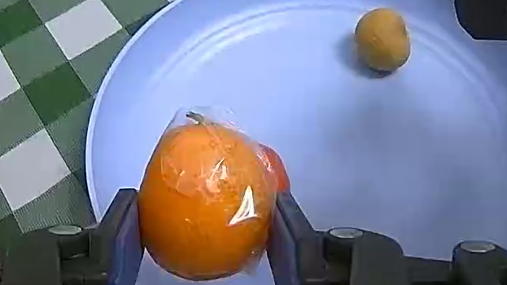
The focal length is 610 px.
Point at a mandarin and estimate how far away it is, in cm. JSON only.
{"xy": [208, 189], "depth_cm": 13.6}
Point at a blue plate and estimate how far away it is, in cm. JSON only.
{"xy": [439, 152], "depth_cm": 25.1}
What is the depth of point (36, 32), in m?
0.32
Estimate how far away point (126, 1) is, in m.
0.33
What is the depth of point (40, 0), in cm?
33.4
